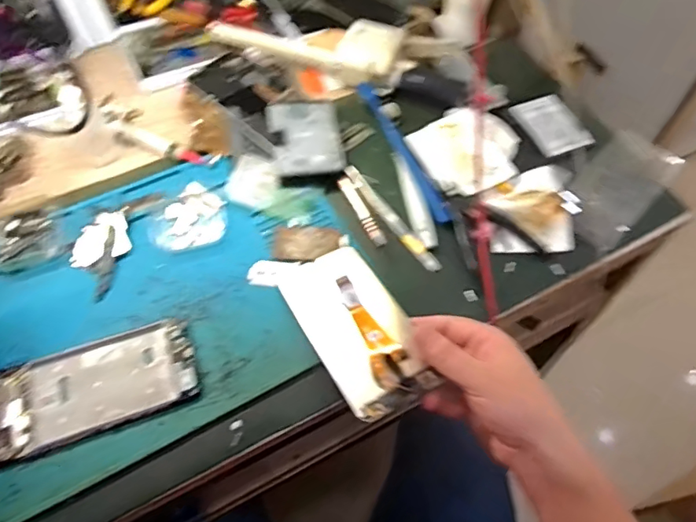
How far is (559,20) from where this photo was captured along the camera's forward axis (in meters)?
1.283

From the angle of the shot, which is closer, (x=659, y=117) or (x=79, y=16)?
(x=79, y=16)

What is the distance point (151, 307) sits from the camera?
46.2cm

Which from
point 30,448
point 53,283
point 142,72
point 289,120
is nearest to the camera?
point 30,448

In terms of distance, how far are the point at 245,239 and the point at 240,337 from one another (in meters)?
0.098

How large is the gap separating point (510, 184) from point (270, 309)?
0.861ft

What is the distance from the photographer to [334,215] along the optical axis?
51.1cm

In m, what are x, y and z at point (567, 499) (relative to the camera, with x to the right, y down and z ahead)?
(0.155, 0.168, 0.366)

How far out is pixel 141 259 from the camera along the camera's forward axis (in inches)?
18.99

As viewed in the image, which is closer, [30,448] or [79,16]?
[30,448]

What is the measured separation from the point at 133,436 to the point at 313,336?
0.148 meters

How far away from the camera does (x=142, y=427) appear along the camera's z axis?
1.337 feet

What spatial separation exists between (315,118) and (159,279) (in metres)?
0.218

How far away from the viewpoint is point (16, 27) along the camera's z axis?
2.112 ft

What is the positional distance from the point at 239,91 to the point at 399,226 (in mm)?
224

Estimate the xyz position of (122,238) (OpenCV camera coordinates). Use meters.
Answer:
(-0.198, -0.020, 0.488)

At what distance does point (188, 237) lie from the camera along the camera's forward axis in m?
0.499

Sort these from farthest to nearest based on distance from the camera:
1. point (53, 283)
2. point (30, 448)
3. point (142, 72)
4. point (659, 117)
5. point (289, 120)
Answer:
point (659, 117) > point (142, 72) > point (289, 120) > point (53, 283) > point (30, 448)

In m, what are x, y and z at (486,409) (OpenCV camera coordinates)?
(0.094, 0.102, 0.358)

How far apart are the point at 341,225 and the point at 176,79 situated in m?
0.264

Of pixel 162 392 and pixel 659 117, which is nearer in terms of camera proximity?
pixel 162 392

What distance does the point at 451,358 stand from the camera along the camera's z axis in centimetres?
37.8

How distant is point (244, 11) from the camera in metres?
0.642
